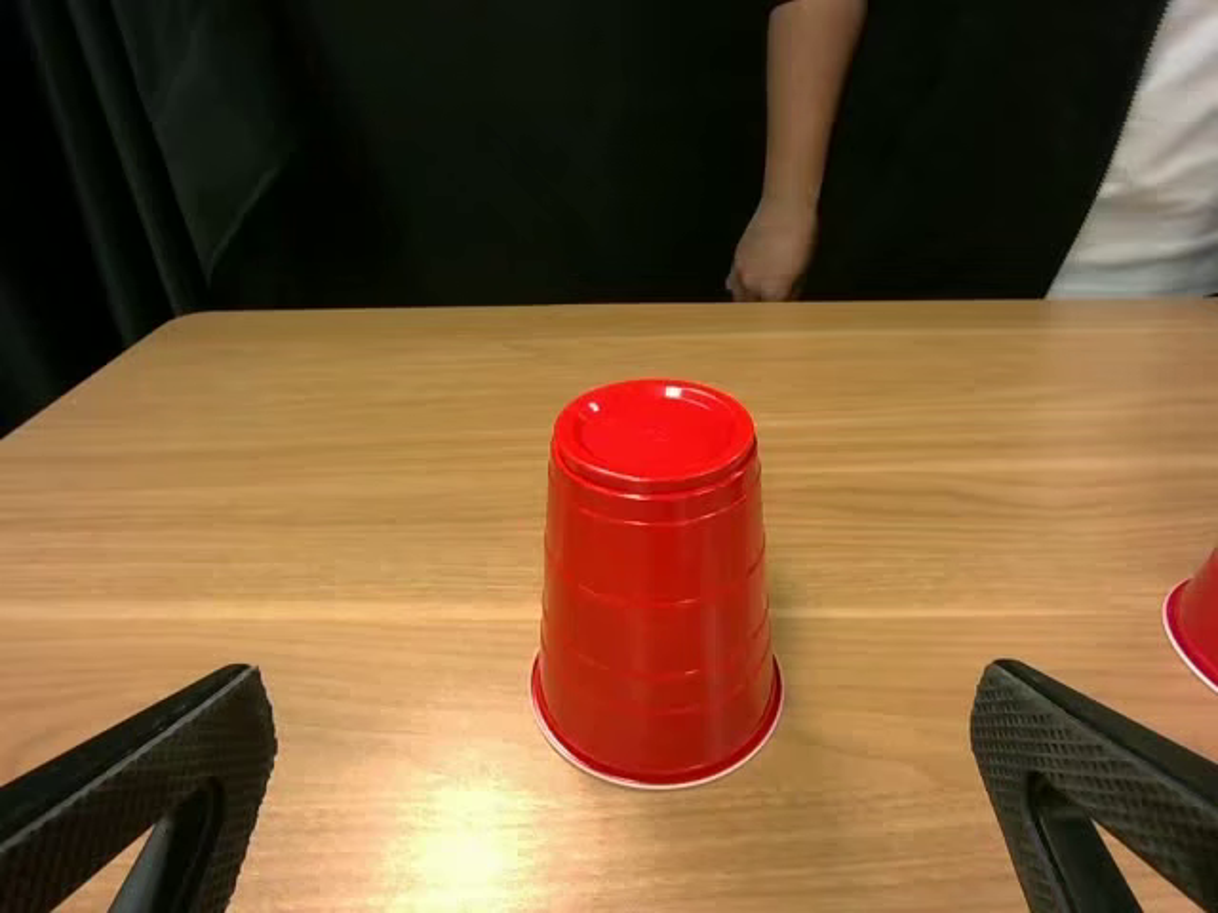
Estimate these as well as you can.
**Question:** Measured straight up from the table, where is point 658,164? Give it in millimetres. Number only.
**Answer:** 96

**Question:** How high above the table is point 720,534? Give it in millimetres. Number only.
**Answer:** 92

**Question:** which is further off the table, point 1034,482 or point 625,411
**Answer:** point 625,411

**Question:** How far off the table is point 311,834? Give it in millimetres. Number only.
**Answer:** 0

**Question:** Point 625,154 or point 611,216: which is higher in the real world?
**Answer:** point 625,154

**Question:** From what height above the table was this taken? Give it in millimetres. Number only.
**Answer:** 233

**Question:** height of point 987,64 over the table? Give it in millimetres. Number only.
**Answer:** 167

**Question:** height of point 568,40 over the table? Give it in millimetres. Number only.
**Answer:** 190

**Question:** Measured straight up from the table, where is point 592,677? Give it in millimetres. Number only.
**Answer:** 41

